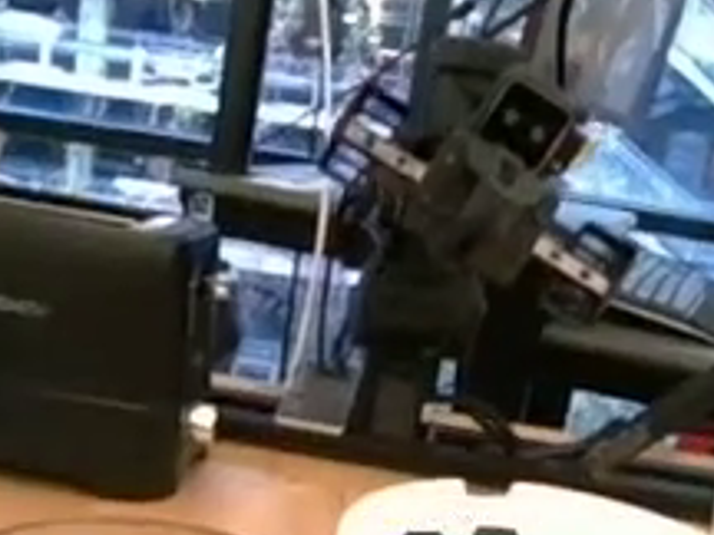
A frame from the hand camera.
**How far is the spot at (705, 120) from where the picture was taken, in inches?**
Estimated at 146.2 in.

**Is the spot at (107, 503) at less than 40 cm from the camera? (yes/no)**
no

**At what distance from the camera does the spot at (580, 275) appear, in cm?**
Depth: 61.3 cm.

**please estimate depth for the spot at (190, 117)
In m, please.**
3.448 m, roughly.

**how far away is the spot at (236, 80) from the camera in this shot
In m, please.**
Roughly 1.208 m.

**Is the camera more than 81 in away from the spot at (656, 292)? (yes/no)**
no

